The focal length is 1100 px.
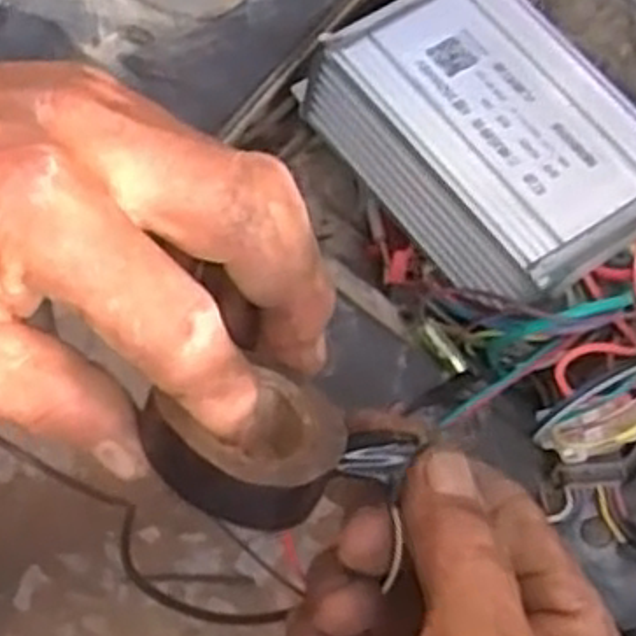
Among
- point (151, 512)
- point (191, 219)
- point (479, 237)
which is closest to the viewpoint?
point (191, 219)

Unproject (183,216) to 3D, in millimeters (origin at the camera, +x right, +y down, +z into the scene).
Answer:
(-32, -24, 263)

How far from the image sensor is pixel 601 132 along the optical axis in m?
0.35

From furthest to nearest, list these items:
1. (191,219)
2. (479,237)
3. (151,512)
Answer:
(151,512)
(479,237)
(191,219)

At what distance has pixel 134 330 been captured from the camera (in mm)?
245

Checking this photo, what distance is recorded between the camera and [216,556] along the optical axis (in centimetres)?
64.3

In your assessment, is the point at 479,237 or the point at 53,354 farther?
the point at 479,237

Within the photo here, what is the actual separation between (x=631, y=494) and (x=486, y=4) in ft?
0.53

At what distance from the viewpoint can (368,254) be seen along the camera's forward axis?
40.2cm

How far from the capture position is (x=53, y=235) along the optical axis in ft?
0.79

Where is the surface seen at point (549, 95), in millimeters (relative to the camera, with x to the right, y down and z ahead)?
(70, -68, 352)

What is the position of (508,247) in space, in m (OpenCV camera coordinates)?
(0.054, -0.020, 0.327)

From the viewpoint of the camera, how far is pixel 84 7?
0.36m

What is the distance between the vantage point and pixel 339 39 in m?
0.34

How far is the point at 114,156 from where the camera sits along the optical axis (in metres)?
0.26

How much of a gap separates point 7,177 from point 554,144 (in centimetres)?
17.5

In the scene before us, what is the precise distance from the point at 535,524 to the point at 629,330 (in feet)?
0.23

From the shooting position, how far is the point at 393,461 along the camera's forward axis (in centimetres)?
28.9

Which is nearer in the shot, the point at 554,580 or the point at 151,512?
the point at 554,580

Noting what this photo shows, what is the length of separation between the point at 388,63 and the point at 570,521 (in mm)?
149

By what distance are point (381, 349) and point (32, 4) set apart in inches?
6.34

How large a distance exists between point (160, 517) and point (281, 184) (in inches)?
16.25

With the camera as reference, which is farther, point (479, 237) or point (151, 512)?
point (151, 512)
